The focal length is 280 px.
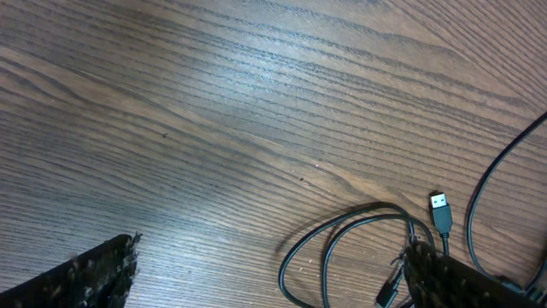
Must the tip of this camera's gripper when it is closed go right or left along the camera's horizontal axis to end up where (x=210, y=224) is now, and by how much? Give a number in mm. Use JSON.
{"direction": "left", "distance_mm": 46}

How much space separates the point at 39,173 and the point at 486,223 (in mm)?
392

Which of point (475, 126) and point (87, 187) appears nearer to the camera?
point (87, 187)

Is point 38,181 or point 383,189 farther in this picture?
point 383,189

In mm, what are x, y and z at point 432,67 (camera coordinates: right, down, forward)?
(124, -69, 216)

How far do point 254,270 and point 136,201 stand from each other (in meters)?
0.108

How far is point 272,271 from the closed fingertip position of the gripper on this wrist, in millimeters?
151

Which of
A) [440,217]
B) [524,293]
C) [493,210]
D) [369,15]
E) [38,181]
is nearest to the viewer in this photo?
[38,181]

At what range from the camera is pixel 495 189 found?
0.917 feet

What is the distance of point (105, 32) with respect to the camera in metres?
0.152

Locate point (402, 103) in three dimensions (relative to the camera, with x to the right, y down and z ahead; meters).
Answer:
(0.101, -0.041, 0.218)

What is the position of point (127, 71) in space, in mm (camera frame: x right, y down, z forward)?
(-85, -49, 161)

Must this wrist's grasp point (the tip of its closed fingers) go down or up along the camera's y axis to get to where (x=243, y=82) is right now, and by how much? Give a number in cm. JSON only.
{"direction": "up", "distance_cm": 8.1}

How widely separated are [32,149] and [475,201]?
0.363 m

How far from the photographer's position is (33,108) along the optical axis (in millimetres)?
153

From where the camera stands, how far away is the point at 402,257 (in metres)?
0.271

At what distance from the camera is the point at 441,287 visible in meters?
0.076

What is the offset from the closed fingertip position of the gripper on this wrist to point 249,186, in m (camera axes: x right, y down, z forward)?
(-0.017, -0.010, 0.108)

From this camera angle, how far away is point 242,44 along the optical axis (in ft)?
0.569

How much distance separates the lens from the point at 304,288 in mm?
248

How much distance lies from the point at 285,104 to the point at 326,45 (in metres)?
0.048

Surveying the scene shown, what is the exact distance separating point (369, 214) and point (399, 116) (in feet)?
0.285

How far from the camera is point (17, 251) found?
17.3cm

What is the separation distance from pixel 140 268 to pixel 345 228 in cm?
16.3

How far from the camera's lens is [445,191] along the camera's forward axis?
26.0cm

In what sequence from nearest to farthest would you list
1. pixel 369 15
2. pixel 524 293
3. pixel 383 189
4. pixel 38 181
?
pixel 38 181 < pixel 369 15 < pixel 383 189 < pixel 524 293

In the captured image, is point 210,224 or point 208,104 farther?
point 210,224
